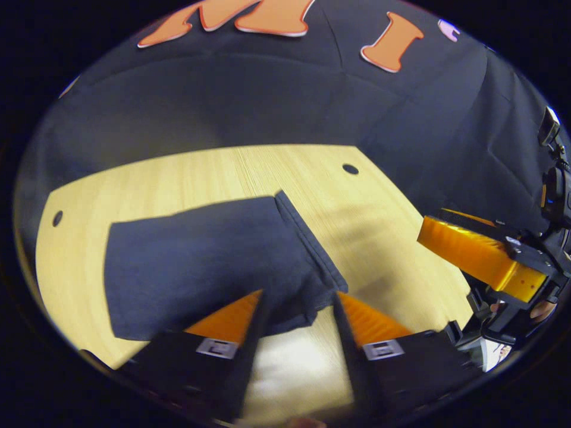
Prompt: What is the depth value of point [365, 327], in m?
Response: 0.082 metres

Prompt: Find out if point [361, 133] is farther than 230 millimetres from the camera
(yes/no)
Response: yes

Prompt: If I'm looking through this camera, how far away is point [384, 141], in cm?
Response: 47.5 centimetres

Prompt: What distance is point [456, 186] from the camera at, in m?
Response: 0.704 metres

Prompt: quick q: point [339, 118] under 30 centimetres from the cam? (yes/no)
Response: no

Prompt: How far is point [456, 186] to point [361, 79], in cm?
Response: 86.0 centimetres

